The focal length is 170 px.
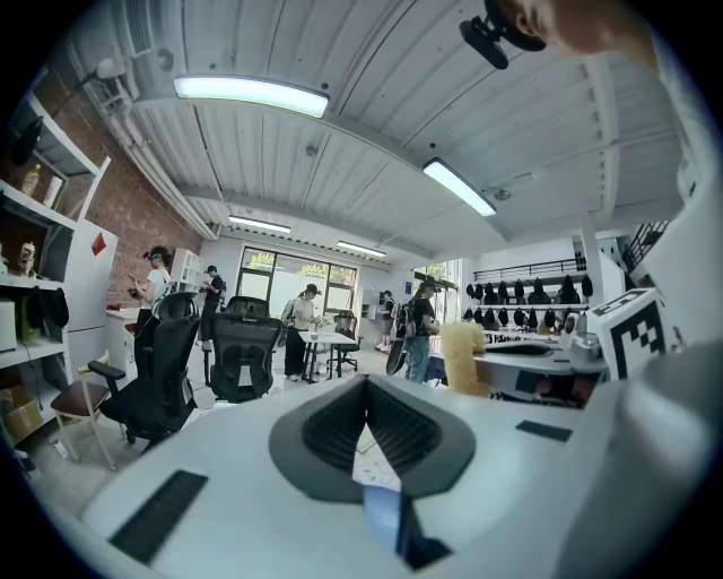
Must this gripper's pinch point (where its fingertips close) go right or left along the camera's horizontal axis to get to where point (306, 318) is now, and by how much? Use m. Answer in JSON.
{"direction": "left", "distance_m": 0.781}

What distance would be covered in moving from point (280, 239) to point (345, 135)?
363.7 centimetres

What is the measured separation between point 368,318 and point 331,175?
135.52 inches

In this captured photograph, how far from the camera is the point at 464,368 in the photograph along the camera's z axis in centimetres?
11.8

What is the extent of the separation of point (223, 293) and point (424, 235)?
468.2 centimetres

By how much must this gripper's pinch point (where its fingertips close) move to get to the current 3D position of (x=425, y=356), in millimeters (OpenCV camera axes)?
(754, 720, 1689)

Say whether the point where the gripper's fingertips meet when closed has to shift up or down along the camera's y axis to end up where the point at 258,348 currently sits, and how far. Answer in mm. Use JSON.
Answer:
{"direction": "down", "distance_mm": 386}

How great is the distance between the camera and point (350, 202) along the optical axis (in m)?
2.585

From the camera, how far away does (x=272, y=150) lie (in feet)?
5.102

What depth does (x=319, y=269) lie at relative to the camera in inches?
184.13

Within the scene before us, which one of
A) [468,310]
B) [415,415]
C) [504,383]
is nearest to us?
[415,415]

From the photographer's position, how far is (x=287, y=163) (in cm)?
178.1

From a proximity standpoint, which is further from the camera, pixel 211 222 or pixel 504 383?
pixel 211 222

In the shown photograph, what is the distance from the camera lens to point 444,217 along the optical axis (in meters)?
2.535

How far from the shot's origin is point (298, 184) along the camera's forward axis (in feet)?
7.248

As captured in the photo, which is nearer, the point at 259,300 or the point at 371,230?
the point at 259,300

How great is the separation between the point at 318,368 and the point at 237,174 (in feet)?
10.849

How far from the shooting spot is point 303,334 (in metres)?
2.157

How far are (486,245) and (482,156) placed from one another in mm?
2287

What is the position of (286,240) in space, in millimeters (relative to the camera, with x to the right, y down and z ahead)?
(-1941, -1317, 4261)

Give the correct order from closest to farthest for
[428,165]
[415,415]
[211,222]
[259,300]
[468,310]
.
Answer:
[415,415] < [259,300] < [428,165] < [468,310] < [211,222]

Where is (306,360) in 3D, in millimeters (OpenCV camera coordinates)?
(-749, 1020, 2285)

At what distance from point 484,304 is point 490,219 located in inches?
53.31

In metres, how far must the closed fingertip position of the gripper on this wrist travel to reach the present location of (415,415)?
0.051

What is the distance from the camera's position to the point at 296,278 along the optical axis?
4444 mm

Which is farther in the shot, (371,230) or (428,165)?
(371,230)

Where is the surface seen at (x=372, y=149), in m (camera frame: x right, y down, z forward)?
(0.123, -1.276, 1.295)
